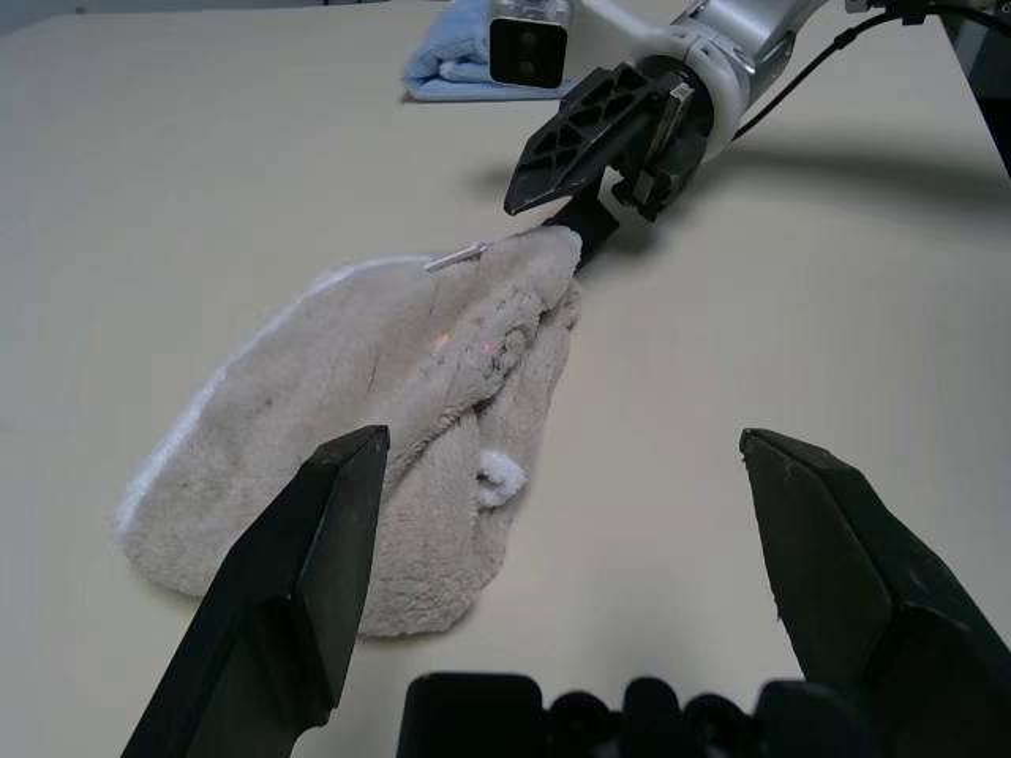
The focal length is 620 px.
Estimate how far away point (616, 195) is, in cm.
33.9
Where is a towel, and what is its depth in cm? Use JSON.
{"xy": [447, 356], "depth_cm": 23.9}
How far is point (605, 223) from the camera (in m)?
0.335
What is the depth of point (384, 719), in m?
0.184
